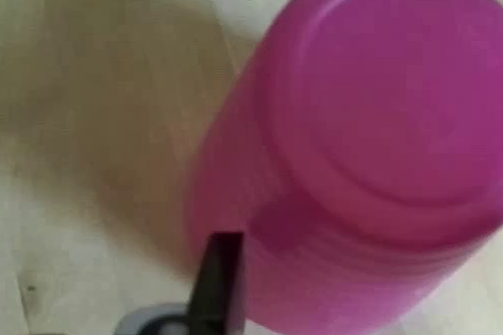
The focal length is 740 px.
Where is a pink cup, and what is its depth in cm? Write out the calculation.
Pixel: (406, 97)
Endpoints: (262, 40), (467, 259)
Apparent span = √((467 − 262)² + (259 − 40)²) = 300 px
Actual span ≈ 5.8 cm
Depth = focal length × actual span / apparent span = 740 × 5.8 / 300 = 14.3 cm
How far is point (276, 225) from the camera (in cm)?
14.9
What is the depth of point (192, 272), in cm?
20.0
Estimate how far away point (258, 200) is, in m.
0.15
